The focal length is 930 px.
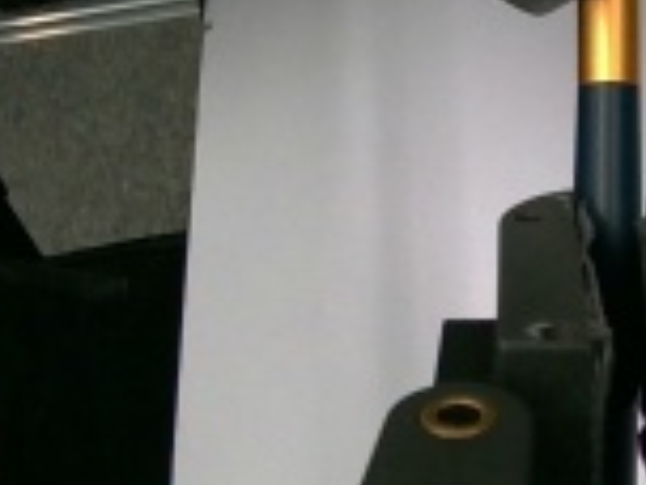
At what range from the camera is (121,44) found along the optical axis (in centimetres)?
121.1

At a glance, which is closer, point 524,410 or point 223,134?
point 524,410

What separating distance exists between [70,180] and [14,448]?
0.81 meters

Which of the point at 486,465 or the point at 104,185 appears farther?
the point at 104,185

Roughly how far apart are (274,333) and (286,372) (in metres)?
0.01

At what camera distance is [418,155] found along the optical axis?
24.4 centimetres

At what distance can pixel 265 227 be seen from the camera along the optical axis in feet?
0.81

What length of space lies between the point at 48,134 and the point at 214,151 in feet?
3.13

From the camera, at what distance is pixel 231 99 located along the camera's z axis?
272 millimetres

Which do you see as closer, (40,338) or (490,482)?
(490,482)

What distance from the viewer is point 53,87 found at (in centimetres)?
120.7

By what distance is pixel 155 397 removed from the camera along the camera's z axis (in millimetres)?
384

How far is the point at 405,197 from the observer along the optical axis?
239 millimetres

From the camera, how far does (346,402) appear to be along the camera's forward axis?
21.6cm

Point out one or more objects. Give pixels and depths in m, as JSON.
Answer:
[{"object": "brush", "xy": [605, 10], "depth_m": 0.091}]

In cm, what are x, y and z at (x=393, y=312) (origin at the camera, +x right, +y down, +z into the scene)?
(1.8, 1.7, 22.4)

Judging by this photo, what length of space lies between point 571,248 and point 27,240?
1.705 feet

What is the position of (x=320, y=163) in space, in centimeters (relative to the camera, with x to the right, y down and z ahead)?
(0.0, -2.1, 25.2)
